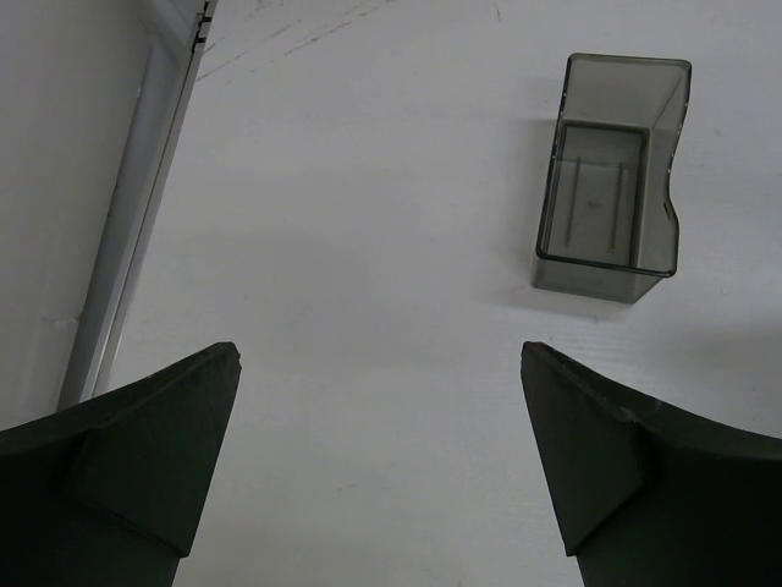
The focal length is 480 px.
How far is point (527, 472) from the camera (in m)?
0.309
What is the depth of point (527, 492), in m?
0.305
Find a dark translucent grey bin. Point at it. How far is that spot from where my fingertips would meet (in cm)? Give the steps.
Where the fingertips would meet: pixel (375, 352), depth ≈ 14.9 cm
Dark translucent grey bin: pixel (609, 223), depth ≈ 35.5 cm
Ahead = object depth - fingertip depth = 35.5 - 14.9 = 20.6 cm
Right of the fingertips ≈ 16.6 cm
Down from the fingertips ≈ -7.4 cm
Distance = sqrt(ahead^2 + right^2 + down^2) = sqrt(20.6^2 + 16.6^2 + (-7.4)^2) = 27.5 cm
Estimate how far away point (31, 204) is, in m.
0.408
